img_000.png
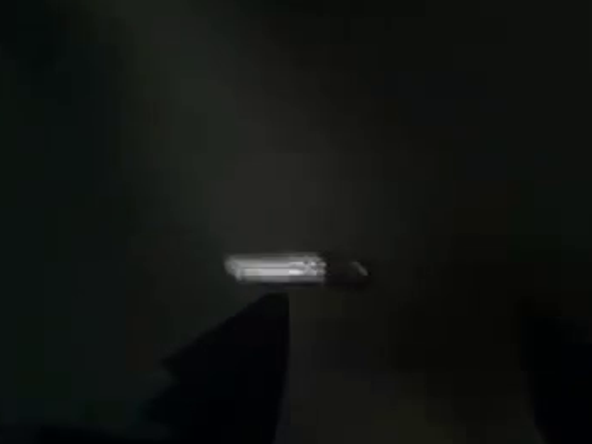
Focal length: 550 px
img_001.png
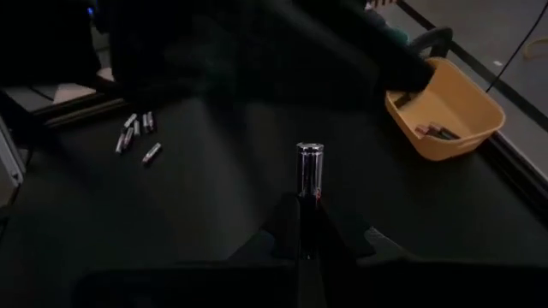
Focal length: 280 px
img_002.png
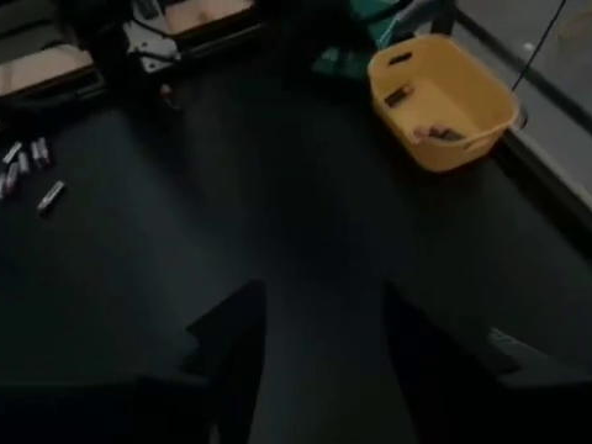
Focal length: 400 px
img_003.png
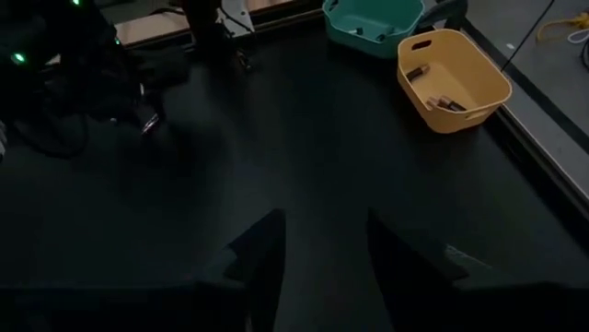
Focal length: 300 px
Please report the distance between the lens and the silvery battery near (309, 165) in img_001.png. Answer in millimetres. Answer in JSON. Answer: {"answer_mm": 101}
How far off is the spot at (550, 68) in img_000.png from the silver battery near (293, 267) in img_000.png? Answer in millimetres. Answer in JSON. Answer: {"answer_mm": 106}
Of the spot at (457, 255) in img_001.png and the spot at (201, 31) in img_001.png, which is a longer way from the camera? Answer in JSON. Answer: {"answer": "spot at (457, 255) in img_001.png"}
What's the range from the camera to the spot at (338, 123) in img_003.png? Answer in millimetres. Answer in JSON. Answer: {"answer_mm": 450}
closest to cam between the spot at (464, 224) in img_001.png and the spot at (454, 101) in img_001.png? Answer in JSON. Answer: {"answer": "spot at (464, 224) in img_001.png"}
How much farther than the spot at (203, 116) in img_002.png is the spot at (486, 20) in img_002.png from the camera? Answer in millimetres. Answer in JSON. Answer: {"answer_mm": 1406}
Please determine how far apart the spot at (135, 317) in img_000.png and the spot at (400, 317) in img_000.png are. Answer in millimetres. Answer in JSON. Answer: {"answer_mm": 95}
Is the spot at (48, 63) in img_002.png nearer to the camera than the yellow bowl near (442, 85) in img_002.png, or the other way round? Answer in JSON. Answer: {"answer": "yellow bowl near (442, 85) in img_002.png"}
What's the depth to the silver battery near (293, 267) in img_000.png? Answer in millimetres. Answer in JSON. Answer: {"answer_mm": 187}
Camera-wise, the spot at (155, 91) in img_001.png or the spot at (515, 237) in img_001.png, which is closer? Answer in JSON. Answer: {"answer": "spot at (515, 237) in img_001.png"}
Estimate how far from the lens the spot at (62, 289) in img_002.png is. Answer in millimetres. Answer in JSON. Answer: {"answer_mm": 401}
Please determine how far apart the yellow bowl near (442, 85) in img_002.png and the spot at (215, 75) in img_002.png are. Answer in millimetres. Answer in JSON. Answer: {"answer_mm": 301}
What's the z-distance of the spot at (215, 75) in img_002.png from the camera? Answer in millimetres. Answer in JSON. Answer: {"answer_mm": 557}
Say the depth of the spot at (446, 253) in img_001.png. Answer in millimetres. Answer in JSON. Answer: {"answer_mm": 321}
